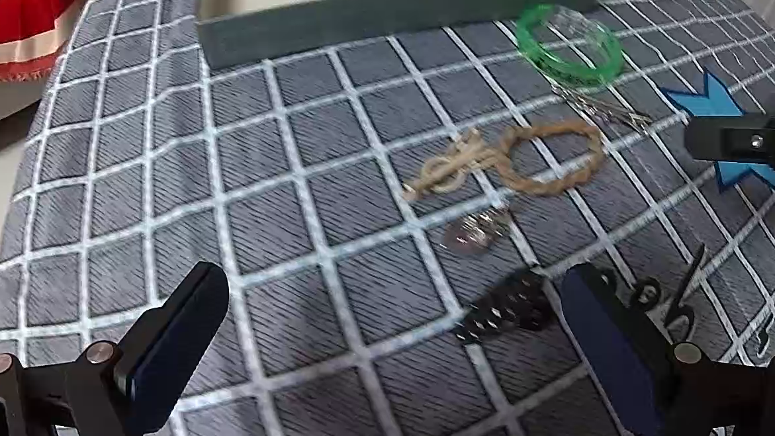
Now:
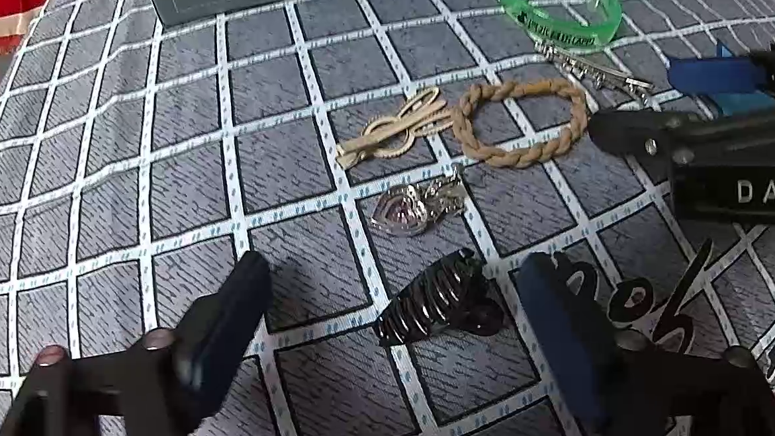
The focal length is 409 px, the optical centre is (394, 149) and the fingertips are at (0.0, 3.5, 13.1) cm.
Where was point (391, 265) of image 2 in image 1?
[459, 281]
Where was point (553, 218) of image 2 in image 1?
[580, 235]
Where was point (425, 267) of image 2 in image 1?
[487, 281]
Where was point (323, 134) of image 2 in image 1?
[386, 174]
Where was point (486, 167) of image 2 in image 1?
[525, 196]
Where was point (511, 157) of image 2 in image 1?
[545, 187]
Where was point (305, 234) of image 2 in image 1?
[384, 261]
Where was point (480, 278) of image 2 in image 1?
[533, 285]
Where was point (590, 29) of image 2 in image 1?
[597, 71]
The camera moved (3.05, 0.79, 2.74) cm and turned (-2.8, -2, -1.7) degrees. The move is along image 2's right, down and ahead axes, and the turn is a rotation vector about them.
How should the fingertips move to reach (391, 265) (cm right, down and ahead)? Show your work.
Match in image 1: (459, 281)
Lens distortion: small
Corrected for the turn = (459, 281) rotated by (2.8, 2, 1.7) degrees = (469, 262)
Shift in x = 469 − 391 = 78 px
Pixels from centre = 469 − 394 = 75 px
Depth = (focal length × move right − pixels from centre × move ahead) / shift = (409 × 3.05 − 75 × 2.74) / 78 = (1247.45 − 205.5) / 78 = 1041.95 / 78 = 13.4 cm
Right of the camera = (x − centre x) × depth / focal length = (391 − 394) × 13.4 / 409 = -0.1 cm
Down from the camera = (y − centre y) × depth / focal length = (265 − 149) × 13.4 / 409 = 3.8 cm
From the fingertips = (right, down, depth) − fingertips = (-0.1, 3.8, 13.4) − (0.0, 3.5, 13.1) = (-0.1, 0.3, 0.3) cm
Between the fingers? yes
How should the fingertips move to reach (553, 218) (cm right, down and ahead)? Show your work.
Match in image 1: (580, 235)
Lens distortion: too large to triangulate
Depth ≈ 13.9 cm
Right of the camera ≈ 5.8 cm
Down from the camera ≈ 2.5 cm
From the fingertips = (right, down, depth) − fingertips = (5.8, 2.5, 13.9) − (0.0, 3.5, 13.1) = (5.8, -1.0, 0.8) cm
Between the fingers? no
